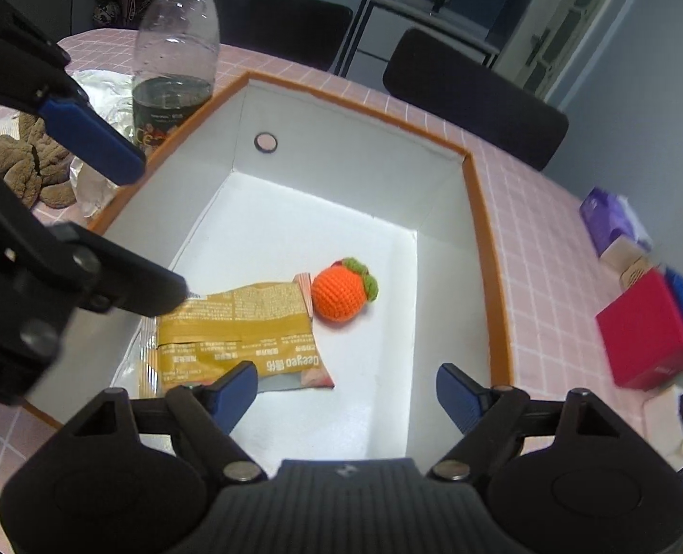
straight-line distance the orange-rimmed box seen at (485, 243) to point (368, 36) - 196 centimeters.
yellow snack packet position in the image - (240, 331)
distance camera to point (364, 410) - 25 centimeters.
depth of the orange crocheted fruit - 26 centimeters.
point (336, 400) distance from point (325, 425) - 2 centimeters.
